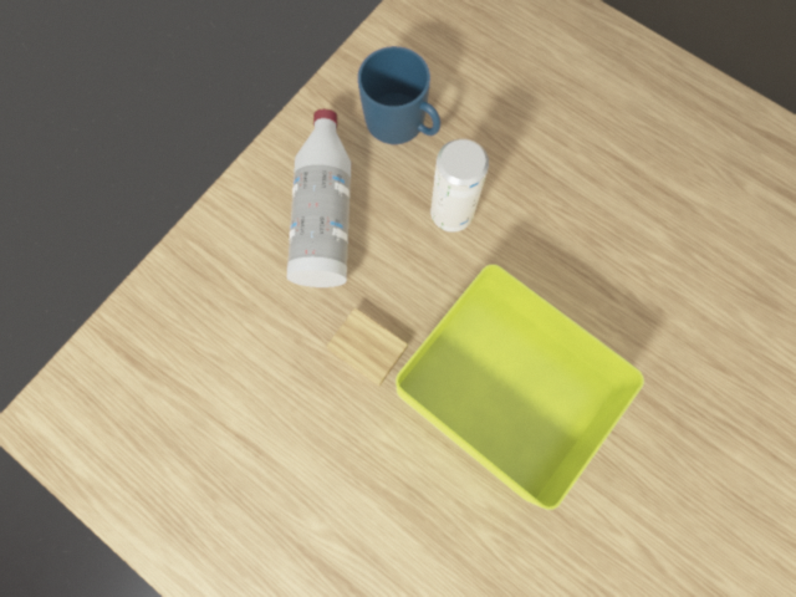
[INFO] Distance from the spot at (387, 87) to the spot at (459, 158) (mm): 219 mm
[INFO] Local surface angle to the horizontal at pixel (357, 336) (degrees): 0°
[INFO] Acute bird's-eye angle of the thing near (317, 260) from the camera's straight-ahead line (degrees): 3°
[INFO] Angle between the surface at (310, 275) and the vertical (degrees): 1°
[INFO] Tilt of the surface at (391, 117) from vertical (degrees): 1°
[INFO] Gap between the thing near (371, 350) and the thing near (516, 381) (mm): 15 mm
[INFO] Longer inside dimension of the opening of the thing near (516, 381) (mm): 192 mm
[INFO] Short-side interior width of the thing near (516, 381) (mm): 163 mm
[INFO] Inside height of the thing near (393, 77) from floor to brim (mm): 81 mm
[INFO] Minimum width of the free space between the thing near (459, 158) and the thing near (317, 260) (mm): 98 mm
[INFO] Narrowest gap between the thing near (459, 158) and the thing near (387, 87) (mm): 64 mm
